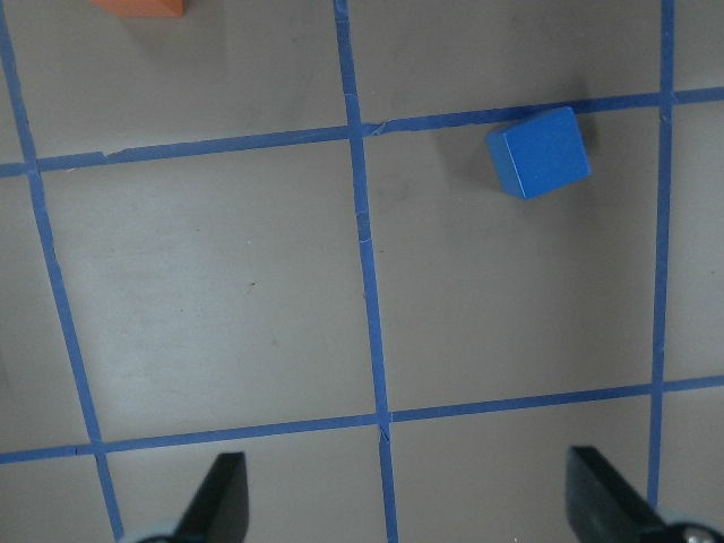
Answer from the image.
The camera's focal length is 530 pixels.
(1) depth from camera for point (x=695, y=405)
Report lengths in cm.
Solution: The depth is 46 centimeters.
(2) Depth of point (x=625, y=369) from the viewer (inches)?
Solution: Depth: 18 inches.
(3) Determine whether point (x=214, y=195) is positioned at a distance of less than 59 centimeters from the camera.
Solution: Yes
